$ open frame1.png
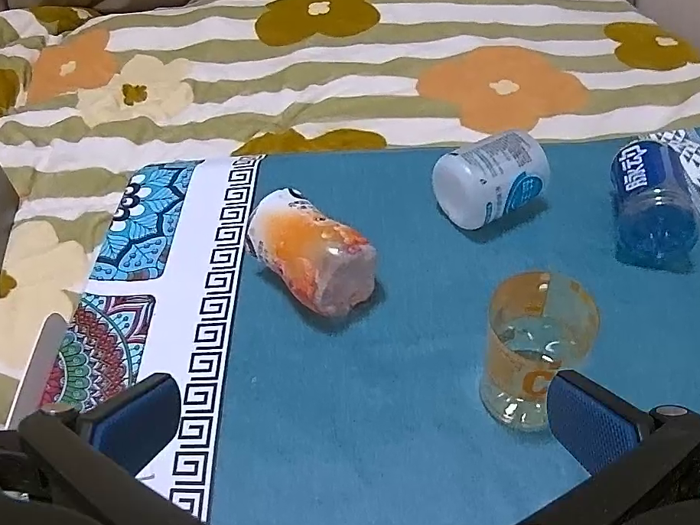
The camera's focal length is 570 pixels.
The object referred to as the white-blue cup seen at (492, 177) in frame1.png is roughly 9cm long.
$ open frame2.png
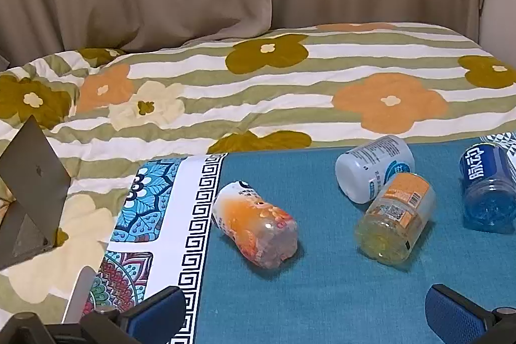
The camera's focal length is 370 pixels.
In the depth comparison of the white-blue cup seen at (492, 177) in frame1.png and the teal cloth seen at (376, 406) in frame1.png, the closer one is the teal cloth.
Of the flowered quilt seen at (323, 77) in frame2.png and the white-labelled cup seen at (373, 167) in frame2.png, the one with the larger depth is the flowered quilt.
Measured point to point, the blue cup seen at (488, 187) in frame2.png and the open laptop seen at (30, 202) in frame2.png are 78cm apart.
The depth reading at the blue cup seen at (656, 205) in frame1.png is 37cm.
